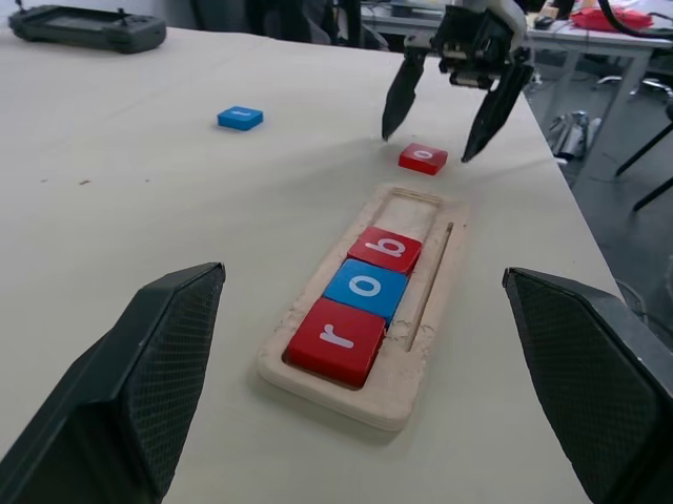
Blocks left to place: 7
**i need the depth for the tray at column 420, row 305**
From where the picture was taken, the tray at column 420, row 305 is about 201 millimetres away.

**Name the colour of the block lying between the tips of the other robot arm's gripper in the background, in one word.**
Red

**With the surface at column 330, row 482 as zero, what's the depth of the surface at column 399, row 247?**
The range offset of the surface at column 399, row 247 beyond the surface at column 330, row 482 is 91 millimetres.

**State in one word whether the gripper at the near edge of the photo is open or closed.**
Open

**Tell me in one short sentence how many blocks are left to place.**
There are 7 blocks left to place.

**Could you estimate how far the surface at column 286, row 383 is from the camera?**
Seen from the camera, the surface at column 286, row 383 lies at a depth of 163 millimetres.

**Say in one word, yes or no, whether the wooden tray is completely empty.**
No

